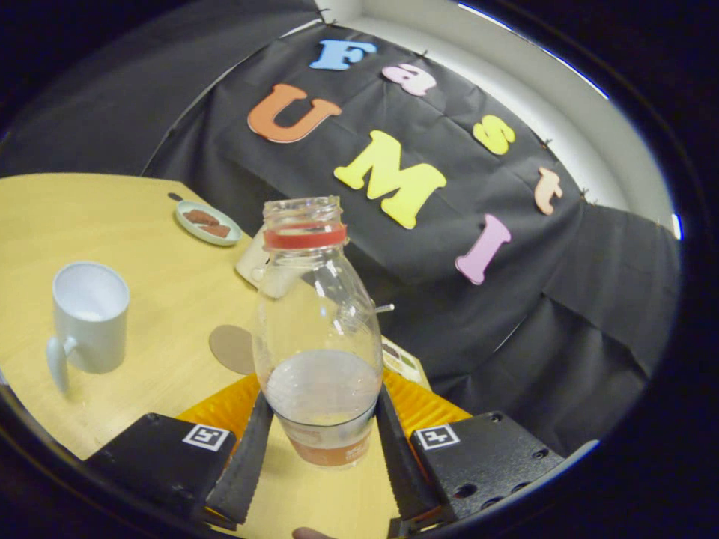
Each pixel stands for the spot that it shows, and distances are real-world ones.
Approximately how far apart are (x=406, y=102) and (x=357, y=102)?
0.666 feet

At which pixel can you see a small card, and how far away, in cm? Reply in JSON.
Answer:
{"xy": [401, 363], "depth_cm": 63.0}

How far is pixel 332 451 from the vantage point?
0.329ft

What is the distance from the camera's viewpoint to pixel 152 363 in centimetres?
20.2

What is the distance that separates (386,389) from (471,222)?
0.885 meters

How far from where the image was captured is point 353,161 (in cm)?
78.9

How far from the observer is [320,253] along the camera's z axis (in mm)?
88

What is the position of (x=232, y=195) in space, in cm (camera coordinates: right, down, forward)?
(-44.7, -31.8, 76.5)

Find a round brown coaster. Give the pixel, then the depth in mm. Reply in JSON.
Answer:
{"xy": [233, 349], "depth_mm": 321}

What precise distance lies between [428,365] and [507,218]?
76.4 centimetres

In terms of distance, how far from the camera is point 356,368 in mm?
92

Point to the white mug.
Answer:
[89,318]

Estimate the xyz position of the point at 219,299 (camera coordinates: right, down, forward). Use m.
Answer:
(-0.256, 0.064, 0.398)

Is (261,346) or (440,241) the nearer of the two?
(261,346)

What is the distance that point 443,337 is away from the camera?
35.68 inches

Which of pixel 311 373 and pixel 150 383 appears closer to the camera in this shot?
pixel 311 373

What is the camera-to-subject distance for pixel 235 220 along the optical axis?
2.553 ft

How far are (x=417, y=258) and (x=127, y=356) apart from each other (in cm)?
83.9

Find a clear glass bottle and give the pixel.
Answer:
[319,330]

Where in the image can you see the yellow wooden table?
[61,217]

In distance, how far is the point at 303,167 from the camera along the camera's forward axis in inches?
30.60
